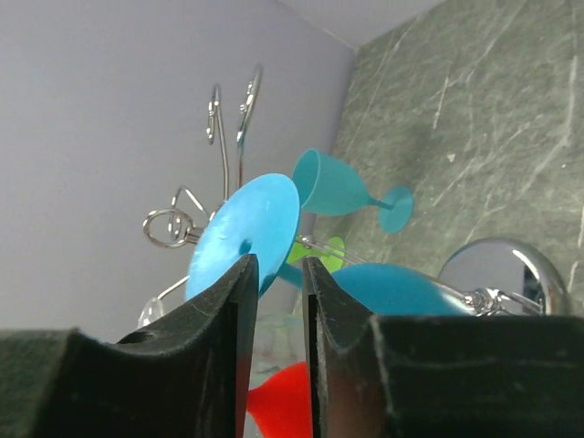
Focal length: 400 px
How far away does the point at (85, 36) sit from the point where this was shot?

64 cm

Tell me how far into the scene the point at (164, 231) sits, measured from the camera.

71 cm

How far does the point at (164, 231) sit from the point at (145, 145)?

15 cm

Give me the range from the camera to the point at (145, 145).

69 cm

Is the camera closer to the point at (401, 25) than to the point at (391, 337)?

no

